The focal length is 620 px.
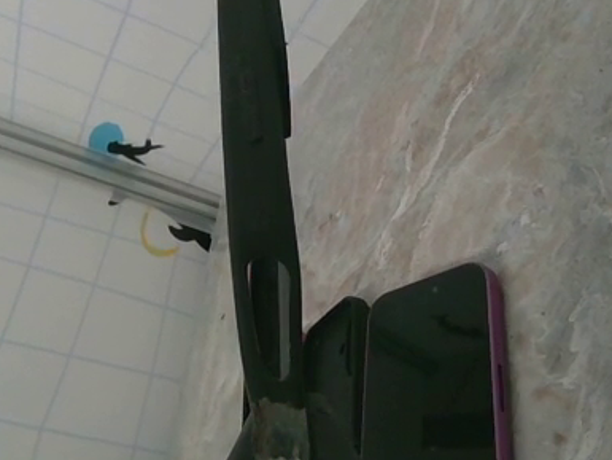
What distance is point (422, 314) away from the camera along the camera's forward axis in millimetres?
283

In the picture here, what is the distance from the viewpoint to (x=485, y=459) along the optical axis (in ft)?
0.748

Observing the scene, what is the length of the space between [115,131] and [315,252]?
414 millimetres

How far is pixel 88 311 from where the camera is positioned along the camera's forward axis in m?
0.749

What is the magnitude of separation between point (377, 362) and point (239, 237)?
0.729ft

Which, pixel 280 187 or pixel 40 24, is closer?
pixel 280 187

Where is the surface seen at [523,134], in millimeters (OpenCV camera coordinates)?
(97, -43, 280)

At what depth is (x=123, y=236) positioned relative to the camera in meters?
0.809

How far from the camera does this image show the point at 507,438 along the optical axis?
0.751 ft

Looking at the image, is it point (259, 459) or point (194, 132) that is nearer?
point (259, 459)

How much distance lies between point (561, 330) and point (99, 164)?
0.689 m

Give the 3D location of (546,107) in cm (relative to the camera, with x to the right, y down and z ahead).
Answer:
(10.4, -5.3, 27.0)

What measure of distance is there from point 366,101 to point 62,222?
481 mm

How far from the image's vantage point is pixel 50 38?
0.635 m

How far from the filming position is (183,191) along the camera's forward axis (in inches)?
33.28

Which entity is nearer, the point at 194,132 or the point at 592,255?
the point at 592,255

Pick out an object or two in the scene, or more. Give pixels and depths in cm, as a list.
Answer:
- empty black phone case [258, 137]: 9.9 cm
- purple phone [444, 433]: 24.9 cm

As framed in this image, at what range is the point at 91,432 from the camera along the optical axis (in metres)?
0.697
